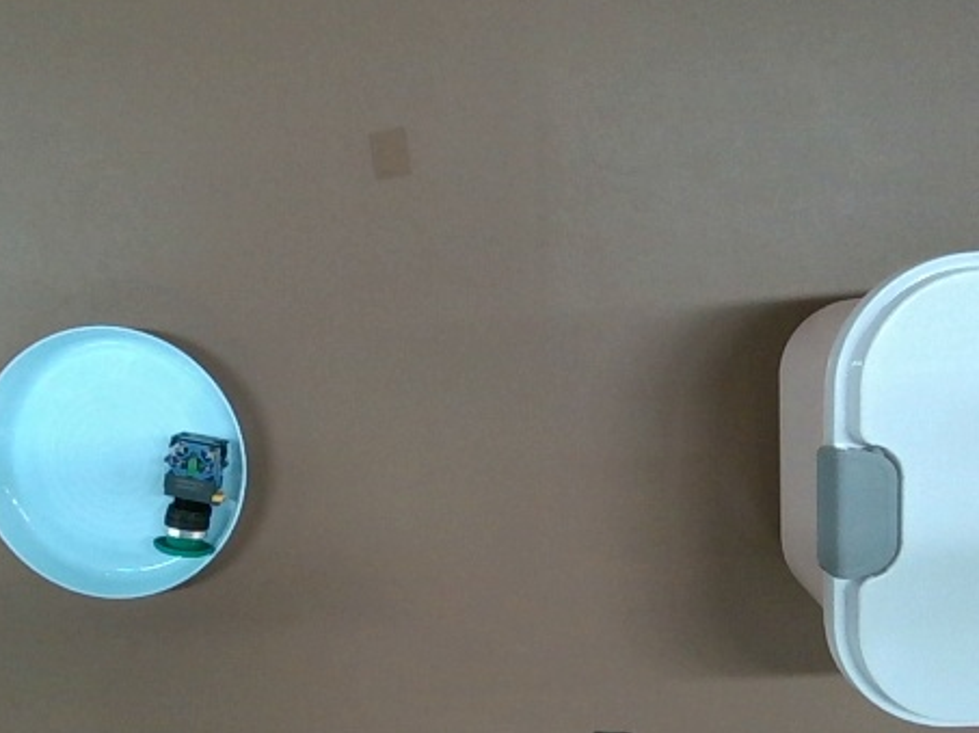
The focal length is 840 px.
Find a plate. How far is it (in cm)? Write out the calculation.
Position in the image: (61, 457)
Opposite edges: (110, 327), (110, 597)
Apparent size = 597 - 327 = 270 px
Real size ~ 18.4 cm
Distance = focal length * real size / apparent size = 840 * 18.4 / 270 = 57.2 cm
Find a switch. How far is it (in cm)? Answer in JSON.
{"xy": [195, 494], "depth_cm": 54.3}
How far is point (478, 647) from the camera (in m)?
0.58
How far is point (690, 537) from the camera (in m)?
0.56
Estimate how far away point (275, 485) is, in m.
0.57
